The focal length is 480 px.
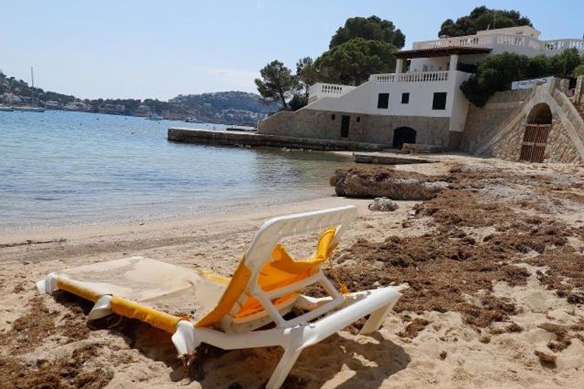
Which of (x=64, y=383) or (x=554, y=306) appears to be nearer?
(x=64, y=383)

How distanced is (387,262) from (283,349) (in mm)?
2435

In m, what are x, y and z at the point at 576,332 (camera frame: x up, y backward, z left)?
(-1.03, -3.70, -2.11)

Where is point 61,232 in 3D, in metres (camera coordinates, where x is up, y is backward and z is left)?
(-0.70, -8.72, 4.29)

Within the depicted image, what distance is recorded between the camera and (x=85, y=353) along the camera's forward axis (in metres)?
2.99

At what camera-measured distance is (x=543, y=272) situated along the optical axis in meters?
4.89

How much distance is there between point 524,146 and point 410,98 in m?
12.1

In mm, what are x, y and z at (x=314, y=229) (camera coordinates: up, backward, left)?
(-222, -3088, -141)

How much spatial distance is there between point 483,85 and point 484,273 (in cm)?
2711

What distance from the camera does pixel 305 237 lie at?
23.3ft

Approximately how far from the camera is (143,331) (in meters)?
3.38

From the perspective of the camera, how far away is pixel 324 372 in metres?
3.03

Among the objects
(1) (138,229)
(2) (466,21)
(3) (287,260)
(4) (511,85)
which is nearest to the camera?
(3) (287,260)

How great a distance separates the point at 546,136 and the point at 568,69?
926cm

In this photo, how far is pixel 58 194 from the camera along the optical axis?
1325cm

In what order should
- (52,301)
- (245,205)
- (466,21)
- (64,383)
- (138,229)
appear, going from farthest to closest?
1. (466,21)
2. (245,205)
3. (138,229)
4. (52,301)
5. (64,383)

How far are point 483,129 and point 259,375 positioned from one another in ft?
95.7

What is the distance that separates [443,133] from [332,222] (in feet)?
100

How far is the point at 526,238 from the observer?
19.7 ft

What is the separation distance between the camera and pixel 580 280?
4.60m

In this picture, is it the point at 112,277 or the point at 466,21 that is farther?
the point at 466,21

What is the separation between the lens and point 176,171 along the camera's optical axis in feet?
68.3
